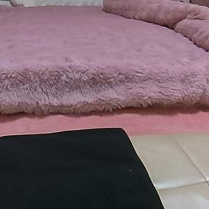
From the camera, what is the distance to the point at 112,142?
1.469 feet

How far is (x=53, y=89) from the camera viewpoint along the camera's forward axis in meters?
0.559

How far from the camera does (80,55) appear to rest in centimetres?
63.5

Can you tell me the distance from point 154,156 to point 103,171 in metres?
0.141

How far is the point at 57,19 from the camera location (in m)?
1.477

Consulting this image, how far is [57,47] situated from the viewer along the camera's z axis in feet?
2.783

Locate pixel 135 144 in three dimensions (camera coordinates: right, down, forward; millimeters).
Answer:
(60, 74, 521)

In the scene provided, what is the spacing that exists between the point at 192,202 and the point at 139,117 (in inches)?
9.60

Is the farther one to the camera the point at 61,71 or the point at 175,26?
the point at 175,26

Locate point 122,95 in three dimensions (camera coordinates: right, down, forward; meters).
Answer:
(0.040, -0.019, 0.590)

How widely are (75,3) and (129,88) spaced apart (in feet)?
5.962

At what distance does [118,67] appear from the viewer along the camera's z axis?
607 millimetres

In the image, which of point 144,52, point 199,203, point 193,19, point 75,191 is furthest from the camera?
point 193,19

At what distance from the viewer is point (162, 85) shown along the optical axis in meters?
0.622

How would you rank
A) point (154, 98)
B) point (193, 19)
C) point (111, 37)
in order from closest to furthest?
1. point (154, 98)
2. point (111, 37)
3. point (193, 19)

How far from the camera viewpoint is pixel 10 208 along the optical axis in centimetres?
29.8

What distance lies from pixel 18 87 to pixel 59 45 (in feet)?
1.234

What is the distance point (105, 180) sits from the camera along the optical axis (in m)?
0.366

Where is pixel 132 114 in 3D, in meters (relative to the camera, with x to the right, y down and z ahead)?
(0.063, 0.021, 0.599)

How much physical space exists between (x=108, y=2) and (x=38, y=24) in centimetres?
83.1

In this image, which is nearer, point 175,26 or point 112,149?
point 112,149

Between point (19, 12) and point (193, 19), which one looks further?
point (19, 12)

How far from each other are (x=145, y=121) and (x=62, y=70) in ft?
0.676
